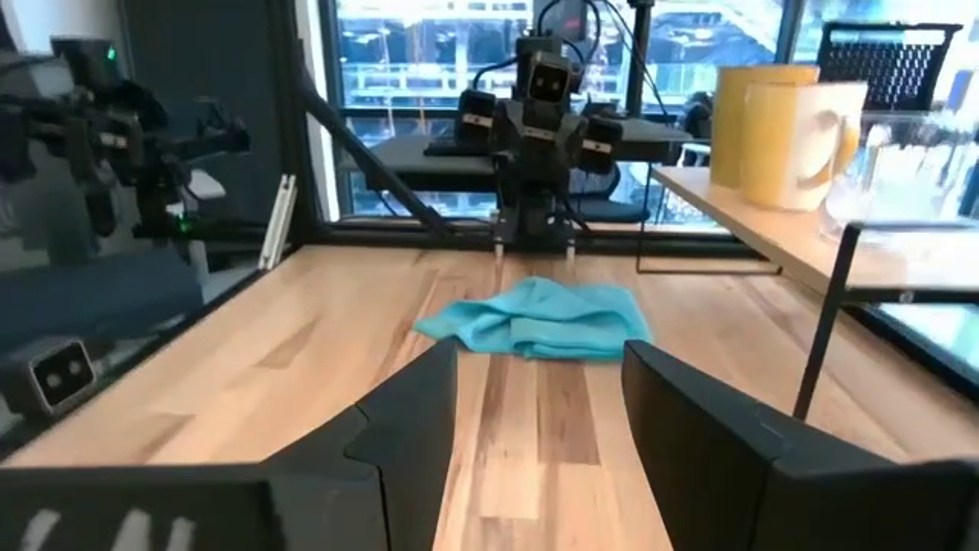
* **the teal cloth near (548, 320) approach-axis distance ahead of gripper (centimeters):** 36.6
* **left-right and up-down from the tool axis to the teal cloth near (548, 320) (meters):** right by 0.039, down by 0.167
